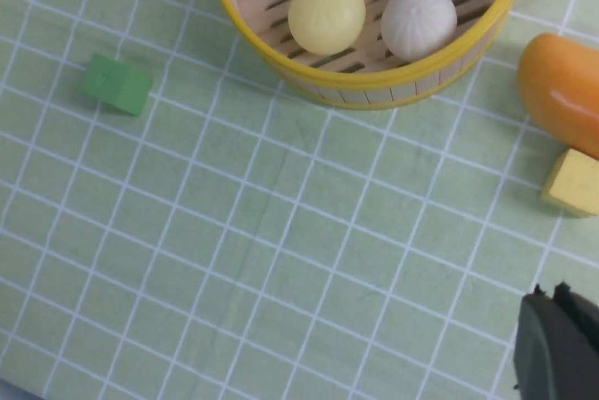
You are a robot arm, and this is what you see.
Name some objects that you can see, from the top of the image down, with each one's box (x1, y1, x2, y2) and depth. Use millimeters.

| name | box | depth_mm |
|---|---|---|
| yellow basket | [220, 0, 513, 110] | 345 |
| white round vegetable | [380, 0, 457, 62] | 341 |
| green block | [82, 53, 153, 116] | 415 |

